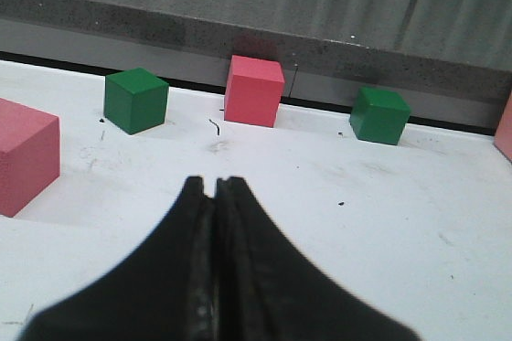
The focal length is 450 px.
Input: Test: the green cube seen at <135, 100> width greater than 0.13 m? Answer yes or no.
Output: no
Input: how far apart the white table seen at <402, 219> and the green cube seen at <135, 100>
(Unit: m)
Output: ~0.276 m
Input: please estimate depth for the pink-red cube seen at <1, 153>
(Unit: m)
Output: ~0.311 m
